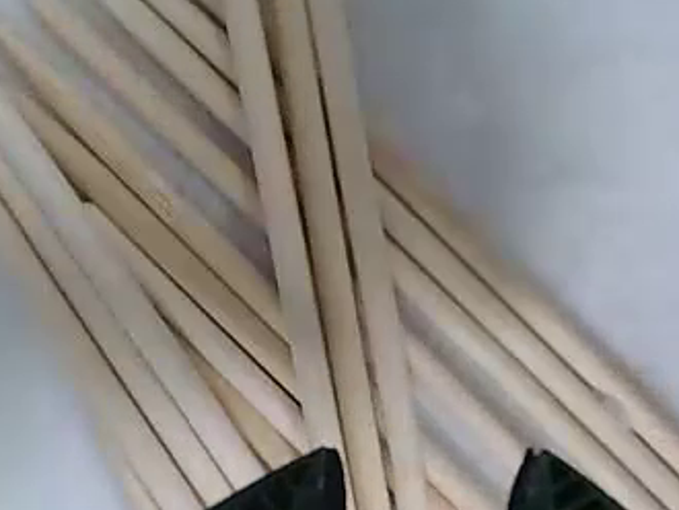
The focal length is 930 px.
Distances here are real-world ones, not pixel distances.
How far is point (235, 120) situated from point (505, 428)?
0.07 meters

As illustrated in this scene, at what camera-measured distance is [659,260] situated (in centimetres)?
16.7

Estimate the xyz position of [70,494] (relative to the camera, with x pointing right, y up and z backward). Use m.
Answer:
(-0.046, -0.041, -0.158)

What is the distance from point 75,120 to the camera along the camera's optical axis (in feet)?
0.51

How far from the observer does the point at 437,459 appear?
16.4 centimetres

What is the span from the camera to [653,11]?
16.6cm

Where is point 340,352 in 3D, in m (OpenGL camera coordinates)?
(0.000, -0.017, -0.160)

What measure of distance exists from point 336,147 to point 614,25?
54 mm

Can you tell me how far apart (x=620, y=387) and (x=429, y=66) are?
67mm

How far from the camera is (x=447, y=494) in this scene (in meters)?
0.16

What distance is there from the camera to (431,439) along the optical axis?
164 mm

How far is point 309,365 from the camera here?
159mm

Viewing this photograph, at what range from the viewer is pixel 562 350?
6.45 inches

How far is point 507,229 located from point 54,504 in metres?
0.09

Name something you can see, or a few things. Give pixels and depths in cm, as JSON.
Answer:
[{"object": "loose wooden chopsticks", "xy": [229, 243], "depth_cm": 15.8}]
